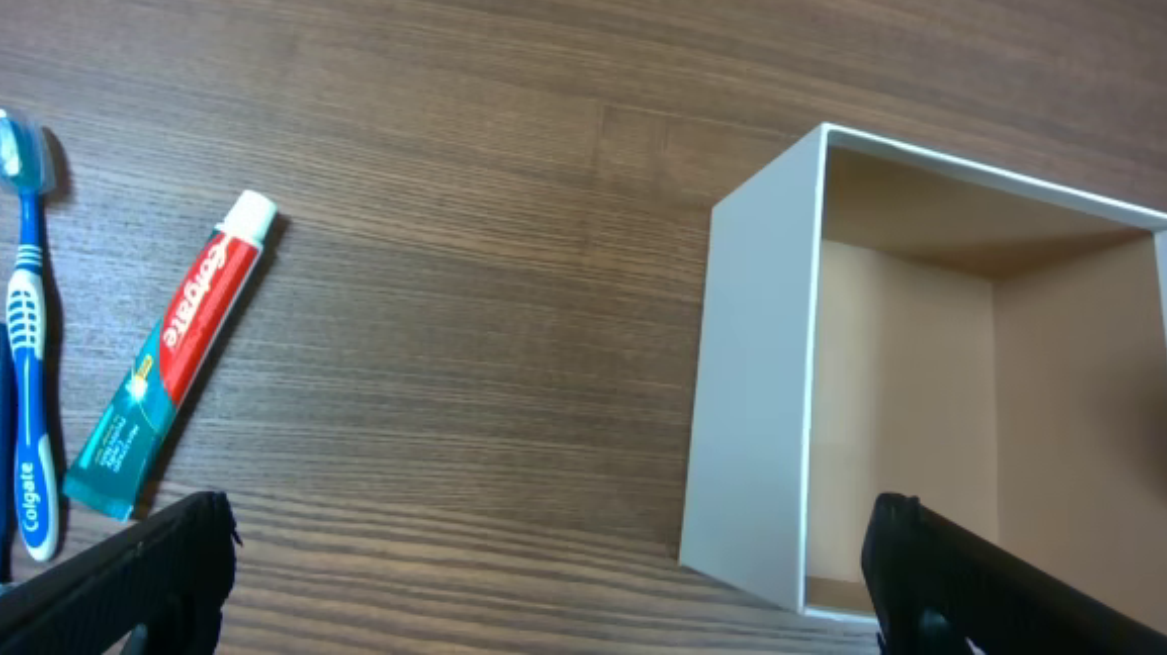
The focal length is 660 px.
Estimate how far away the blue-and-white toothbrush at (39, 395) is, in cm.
27.6
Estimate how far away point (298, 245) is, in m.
0.310
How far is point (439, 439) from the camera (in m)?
0.302
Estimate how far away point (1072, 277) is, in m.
0.334
